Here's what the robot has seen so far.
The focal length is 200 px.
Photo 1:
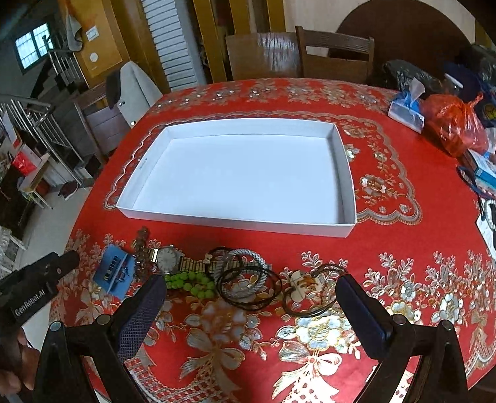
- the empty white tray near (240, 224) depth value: 0.237 metres
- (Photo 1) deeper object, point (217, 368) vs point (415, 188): Point (415, 188)
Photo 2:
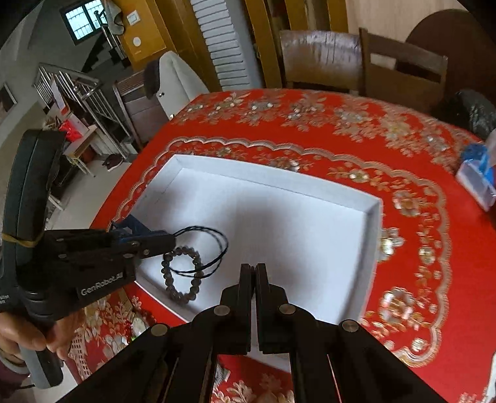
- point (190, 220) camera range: 0.284 metres
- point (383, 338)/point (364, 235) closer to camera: Point (383, 338)
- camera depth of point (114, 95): 1.600 metres
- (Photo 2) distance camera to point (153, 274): 0.245 metres
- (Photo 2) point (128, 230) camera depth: 0.237 metres
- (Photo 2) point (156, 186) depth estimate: 0.321 metres
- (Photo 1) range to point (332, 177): 0.285 metres
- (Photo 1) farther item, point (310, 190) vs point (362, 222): Point (310, 190)
